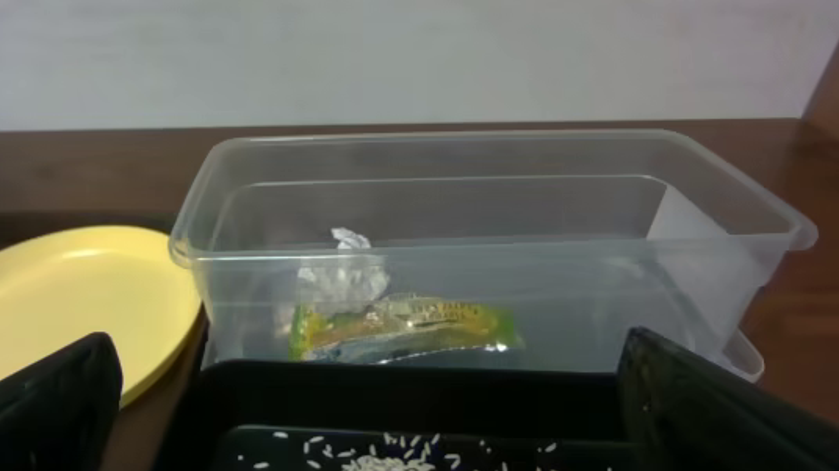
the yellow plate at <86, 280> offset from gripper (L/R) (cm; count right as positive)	-20
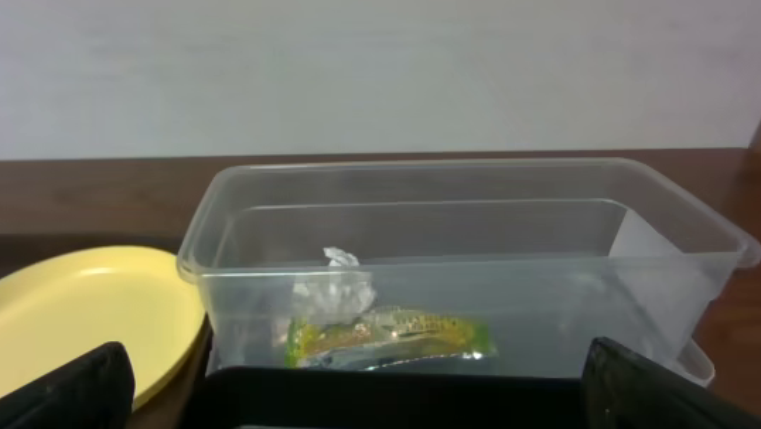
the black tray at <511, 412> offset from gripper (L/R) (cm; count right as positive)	+9
